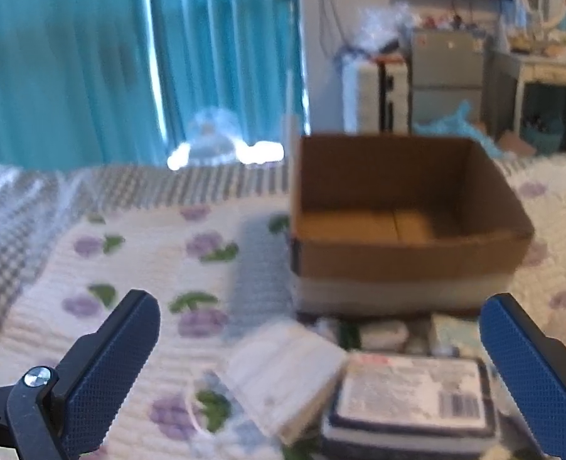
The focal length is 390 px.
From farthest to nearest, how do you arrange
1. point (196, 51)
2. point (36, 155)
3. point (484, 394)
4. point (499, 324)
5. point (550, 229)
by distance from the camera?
point (196, 51)
point (36, 155)
point (550, 229)
point (484, 394)
point (499, 324)

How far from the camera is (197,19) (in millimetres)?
2011

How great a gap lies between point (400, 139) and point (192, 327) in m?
0.312

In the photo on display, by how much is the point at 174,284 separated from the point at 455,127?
4.924 ft

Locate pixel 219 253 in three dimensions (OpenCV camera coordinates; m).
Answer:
(-0.075, 0.028, 0.461)

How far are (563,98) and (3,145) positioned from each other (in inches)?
115.34

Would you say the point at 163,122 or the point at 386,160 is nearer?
the point at 386,160

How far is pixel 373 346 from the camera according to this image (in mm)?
324

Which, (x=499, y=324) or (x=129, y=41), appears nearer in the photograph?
(x=499, y=324)

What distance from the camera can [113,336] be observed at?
85 mm

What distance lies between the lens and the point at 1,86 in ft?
3.142

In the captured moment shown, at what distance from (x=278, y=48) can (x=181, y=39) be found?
1.967ft

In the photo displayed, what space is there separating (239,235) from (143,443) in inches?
11.06

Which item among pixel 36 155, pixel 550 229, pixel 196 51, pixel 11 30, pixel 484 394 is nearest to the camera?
pixel 484 394

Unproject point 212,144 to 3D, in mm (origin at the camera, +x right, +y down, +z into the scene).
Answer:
(-324, -383, 1708)

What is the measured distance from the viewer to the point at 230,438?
27.5 centimetres

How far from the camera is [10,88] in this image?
0.999 meters

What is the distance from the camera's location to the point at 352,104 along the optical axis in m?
1.895

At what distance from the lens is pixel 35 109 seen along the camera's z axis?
45.31 inches

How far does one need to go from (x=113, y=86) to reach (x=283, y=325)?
179.2 cm

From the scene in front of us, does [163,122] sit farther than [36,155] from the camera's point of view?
Yes

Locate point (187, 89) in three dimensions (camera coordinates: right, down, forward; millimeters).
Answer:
(-599, -849, 2227)

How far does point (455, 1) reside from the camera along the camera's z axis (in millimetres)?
1772
